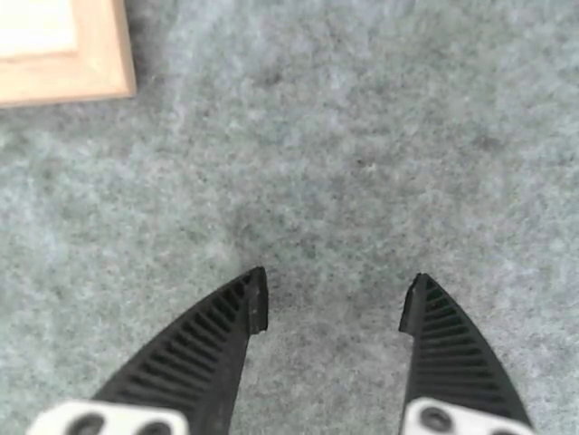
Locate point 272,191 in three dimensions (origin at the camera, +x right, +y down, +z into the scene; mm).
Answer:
(-7, -8, 118)

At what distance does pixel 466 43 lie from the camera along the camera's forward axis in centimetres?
11.4

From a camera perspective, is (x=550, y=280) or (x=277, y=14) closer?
(x=277, y=14)

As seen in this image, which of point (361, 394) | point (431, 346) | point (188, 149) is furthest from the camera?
point (361, 394)

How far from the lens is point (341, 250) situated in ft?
0.405

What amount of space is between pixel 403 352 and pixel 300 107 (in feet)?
0.274

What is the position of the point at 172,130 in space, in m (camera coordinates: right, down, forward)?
(-0.035, -0.024, 0.113)

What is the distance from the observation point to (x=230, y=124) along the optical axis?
4.47 inches

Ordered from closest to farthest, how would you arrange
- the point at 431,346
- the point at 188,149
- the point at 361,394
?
1. the point at 431,346
2. the point at 188,149
3. the point at 361,394

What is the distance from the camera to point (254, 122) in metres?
0.114

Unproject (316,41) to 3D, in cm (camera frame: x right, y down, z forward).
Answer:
(0.5, -4.8, 11.1)

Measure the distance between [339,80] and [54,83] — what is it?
0.073 m

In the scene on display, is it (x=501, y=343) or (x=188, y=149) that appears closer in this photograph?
(x=188, y=149)

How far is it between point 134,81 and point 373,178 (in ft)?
0.232

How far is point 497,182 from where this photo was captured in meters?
0.123

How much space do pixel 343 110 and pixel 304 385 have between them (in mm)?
87

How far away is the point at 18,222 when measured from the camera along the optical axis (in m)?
0.115

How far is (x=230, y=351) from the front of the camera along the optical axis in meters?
0.096

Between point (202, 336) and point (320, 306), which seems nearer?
point (202, 336)

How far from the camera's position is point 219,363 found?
0.294 ft

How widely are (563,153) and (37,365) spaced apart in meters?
0.171

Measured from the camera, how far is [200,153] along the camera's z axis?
0.114 meters

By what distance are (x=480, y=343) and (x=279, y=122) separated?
0.248 feet
